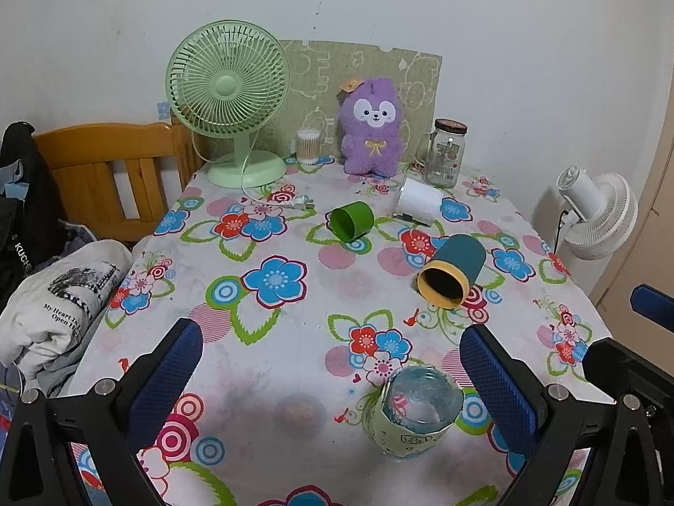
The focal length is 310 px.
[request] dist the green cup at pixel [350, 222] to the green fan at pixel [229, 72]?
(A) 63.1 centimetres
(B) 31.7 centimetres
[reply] B
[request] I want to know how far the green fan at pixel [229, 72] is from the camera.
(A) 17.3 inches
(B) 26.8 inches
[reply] A
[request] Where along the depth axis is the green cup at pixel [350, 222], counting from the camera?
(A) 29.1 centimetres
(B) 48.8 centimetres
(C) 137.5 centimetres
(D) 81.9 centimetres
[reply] B
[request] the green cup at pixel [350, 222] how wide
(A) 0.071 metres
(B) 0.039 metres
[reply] A
